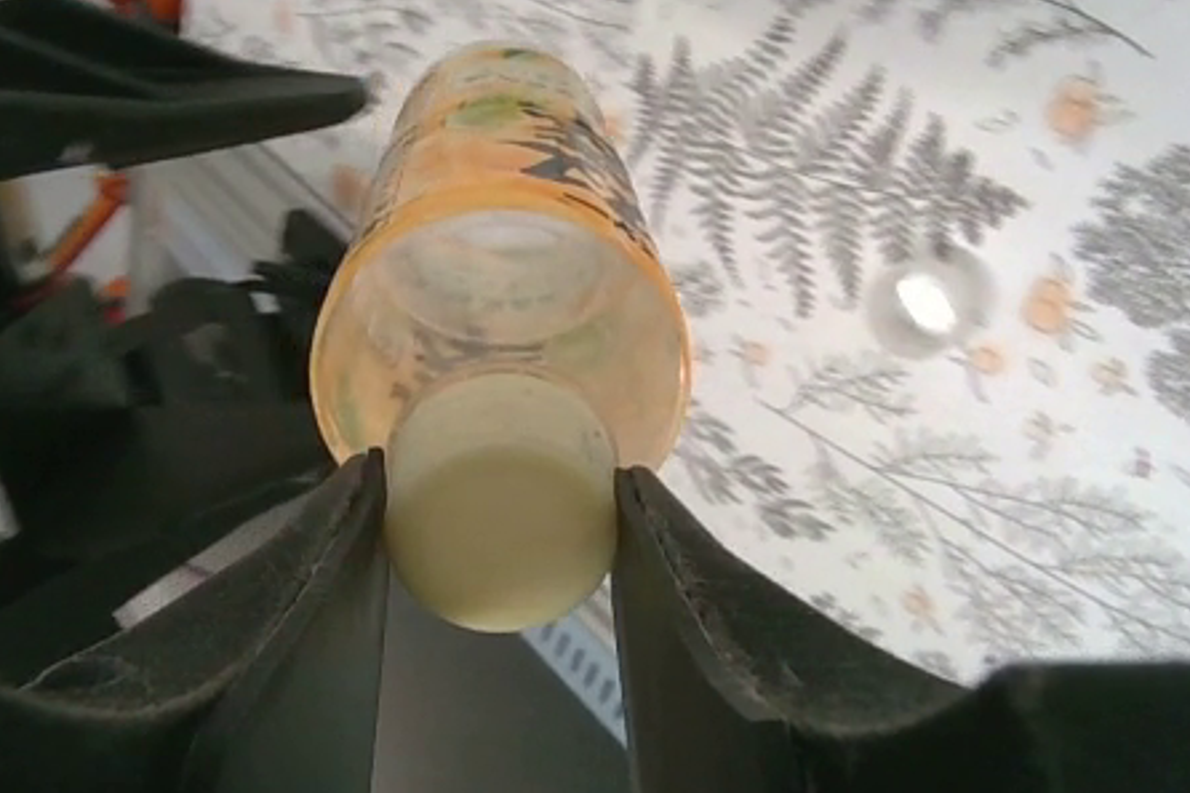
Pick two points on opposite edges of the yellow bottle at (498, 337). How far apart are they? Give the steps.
True span ≈ 5.9 cm
Edge pixels: (339, 275), (684, 410)
Span in pixels = √((684 - 339)² + (410 - 275)²) = 370 px
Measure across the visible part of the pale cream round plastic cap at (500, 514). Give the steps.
True span ≈ 3.5 cm
Edge pixels: (500, 372), (500, 631)
Span in pixels = 631 - 372 = 259 px
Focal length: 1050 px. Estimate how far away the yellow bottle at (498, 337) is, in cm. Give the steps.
Depth = focal length · true span / span in pixels = 1050 · 5.9 / 370 = 16.7 cm
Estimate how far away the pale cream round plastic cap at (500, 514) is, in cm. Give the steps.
Depth = focal length · true span / span in pixels = 1050 · 3.5 / 259 = 14.2 cm
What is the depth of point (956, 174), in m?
0.331
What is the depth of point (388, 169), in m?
0.191
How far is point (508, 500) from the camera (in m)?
0.136
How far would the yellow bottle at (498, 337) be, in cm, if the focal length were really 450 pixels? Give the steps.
Depth = focal length · true span / span in pixels = 450 · 5.9 / 370 = 7.2 cm
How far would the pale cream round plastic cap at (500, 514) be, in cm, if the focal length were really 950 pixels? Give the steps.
Depth = focal length · true span / span in pixels = 950 · 3.5 / 259 = 12.8 cm
